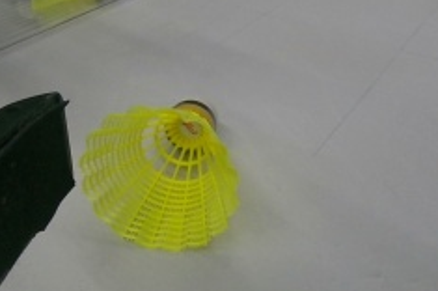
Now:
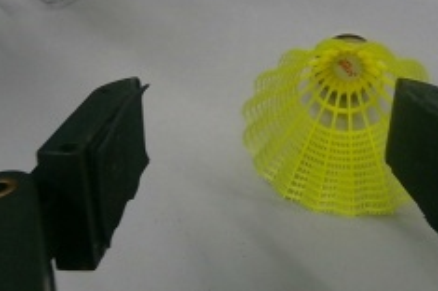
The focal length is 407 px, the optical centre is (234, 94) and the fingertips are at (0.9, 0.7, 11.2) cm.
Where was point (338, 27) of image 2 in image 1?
[200, 91]
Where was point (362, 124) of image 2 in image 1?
[197, 174]
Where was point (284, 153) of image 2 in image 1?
[125, 200]
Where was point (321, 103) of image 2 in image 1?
[166, 157]
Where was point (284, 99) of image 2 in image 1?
[127, 153]
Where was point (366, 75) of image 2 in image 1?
[203, 134]
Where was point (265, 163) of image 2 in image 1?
[105, 208]
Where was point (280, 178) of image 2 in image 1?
[119, 221]
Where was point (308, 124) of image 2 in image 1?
[151, 174]
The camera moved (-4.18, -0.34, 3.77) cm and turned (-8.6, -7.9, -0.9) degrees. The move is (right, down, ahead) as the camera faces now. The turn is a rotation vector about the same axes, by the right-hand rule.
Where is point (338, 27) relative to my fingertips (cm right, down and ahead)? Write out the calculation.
In image 1: (200, 91)
Lens distortion: small
Without the rotation = (200, 91) rotated by (8.6, 7.9, 0.9) degrees = (257, 29)
Parallax in x = 257 - 338 = -81 px
Pixels from centre = 257 - 234 = 23 px
Depth = (focal length * move right - pixels from centre * move ahead) / parallax = (407 * (-4.18) - 23 * 3.77) / (-81) = (-1701.26 - 86.71) / (-81) = -1787.97 / (-81) = 22.1 cm
Right of the camera = (x - centre x) * depth / focal length = (338 - 234) * 22.1 / 407 = 5.6 cm
Down from the camera = (y - centre y) * depth / focal length = (27 - 94) * 22.1 / 407 = -3.6 cm
Offset = (right, down, depth) - fingertips = (5.6, -3.6, 22.1) - (0.9, 0.7, 11.2) = (4.7, -4.3, 10.9) cm
Between the fingers? no
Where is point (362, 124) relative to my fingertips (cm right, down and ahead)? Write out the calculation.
In image 1: (197, 174)
Lens distortion: small
Without the rotation = (197, 174) rotated by (8.6, 7.9, 0.9) degrees = (253, 112)
Parallax in x = 253 - 362 = -109 px
Pixels from centre = 253 - 234 = 19 px
Depth = (focal length * move right - pixels from centre * move ahead) / parallax = (407 * (-4.18) - 19 * 3.77) / (-109) = (-1701.26 - 71.63) / (-109) = -1772.89 / (-109) = 16.3 cm
Right of the camera = (x - centre x) * depth / focal length = (362 - 234) * 16.3 / 407 = 5.1 cm
Down from the camera = (y - centre y) * depth / focal length = (124 - 94) * 16.3 / 407 = 1.2 cm
Offset = (right, down, depth) - fingertips = (5.1, 1.2, 16.3) - (0.9, 0.7, 11.2) = (4.2, 0.5, 5.1) cm
Between the fingers? no
